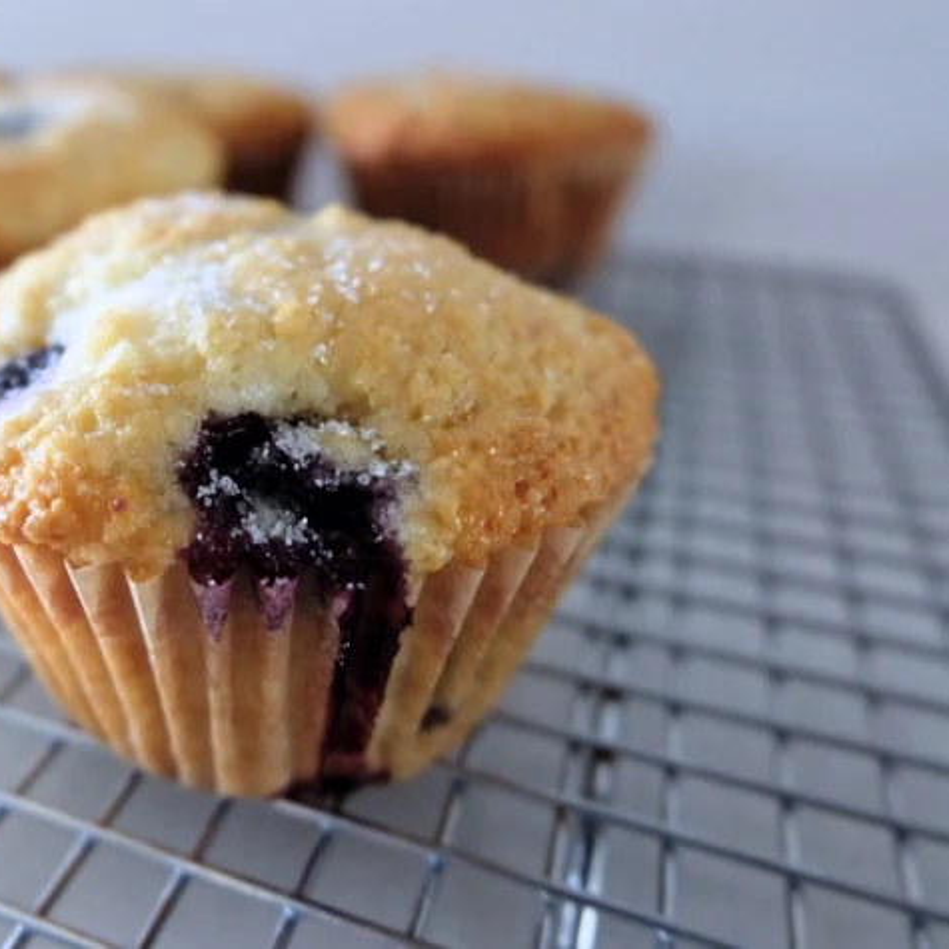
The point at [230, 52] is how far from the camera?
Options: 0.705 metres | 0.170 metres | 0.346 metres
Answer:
0.346 metres
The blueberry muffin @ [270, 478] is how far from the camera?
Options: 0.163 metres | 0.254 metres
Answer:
0.163 metres
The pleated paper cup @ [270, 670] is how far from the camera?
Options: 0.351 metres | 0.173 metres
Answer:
0.173 metres
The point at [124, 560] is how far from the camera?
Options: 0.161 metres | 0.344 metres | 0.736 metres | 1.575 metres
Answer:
0.161 metres
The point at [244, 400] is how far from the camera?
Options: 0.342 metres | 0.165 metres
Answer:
0.165 metres
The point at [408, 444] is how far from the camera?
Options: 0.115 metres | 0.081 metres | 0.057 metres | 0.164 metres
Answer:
0.164 metres
